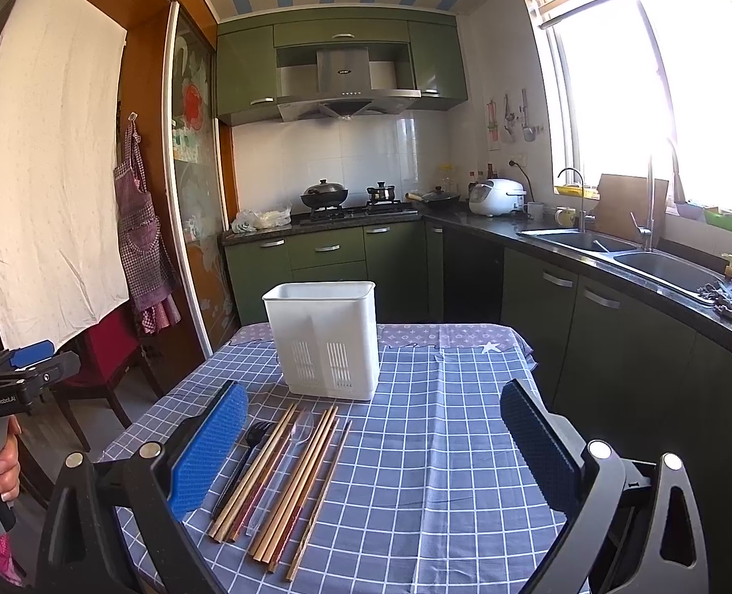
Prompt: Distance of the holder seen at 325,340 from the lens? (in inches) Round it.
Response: Depth: 15 in.

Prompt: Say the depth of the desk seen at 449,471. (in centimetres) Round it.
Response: That's 29 cm.

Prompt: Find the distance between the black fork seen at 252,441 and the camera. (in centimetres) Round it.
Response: It's roughly 35 cm from the lens.

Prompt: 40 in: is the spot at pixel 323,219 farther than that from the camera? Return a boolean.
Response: true

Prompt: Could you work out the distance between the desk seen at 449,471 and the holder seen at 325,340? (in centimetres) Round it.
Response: Roughly 22 cm in a straight line.

